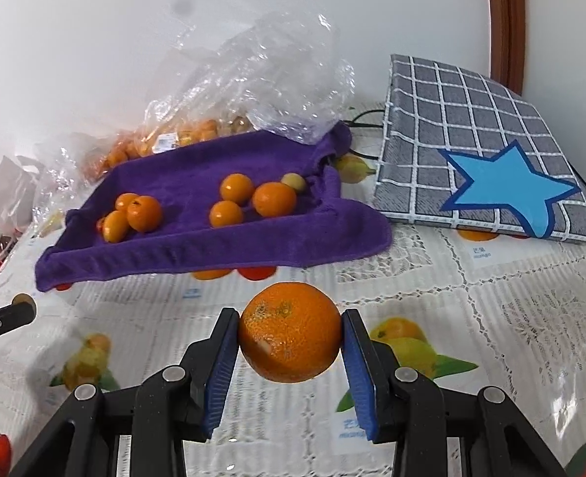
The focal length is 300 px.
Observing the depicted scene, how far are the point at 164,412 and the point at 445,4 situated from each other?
645 mm

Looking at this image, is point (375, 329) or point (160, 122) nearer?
point (375, 329)

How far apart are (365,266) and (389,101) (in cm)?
26.9

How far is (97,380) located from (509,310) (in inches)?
12.66

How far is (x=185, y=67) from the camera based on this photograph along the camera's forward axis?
0.464m

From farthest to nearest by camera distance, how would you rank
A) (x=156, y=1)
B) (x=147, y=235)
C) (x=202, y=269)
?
1. (x=156, y=1)
2. (x=147, y=235)
3. (x=202, y=269)

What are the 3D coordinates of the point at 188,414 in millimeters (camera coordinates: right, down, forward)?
(-27, 46, 66)

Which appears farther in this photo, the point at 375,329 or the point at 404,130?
the point at 404,130

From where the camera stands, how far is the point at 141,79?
49.0cm

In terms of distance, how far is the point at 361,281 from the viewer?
0.740ft

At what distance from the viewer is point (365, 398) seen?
0.241 feet

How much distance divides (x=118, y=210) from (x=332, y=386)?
32.2 centimetres

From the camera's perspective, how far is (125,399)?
68mm

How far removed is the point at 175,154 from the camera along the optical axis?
1.347 ft

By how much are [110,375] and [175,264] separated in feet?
0.385

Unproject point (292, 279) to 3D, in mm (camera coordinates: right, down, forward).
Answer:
(-1, 33, 241)

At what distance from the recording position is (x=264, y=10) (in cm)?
41.4

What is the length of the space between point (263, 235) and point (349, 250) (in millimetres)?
70

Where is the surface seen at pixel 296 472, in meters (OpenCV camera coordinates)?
(0.002, 0.128, 0.130)

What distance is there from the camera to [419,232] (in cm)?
24.8

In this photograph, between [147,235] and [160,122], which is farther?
[160,122]

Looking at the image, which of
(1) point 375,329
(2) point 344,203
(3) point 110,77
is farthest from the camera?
(3) point 110,77

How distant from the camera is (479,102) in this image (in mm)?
328
